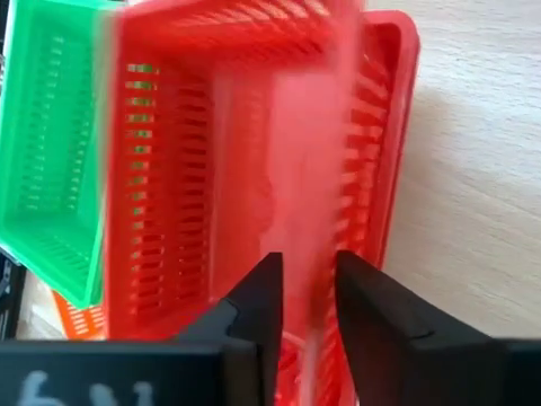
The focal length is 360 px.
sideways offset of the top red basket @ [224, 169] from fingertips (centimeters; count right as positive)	-3.9
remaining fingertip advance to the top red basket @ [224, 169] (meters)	0.117
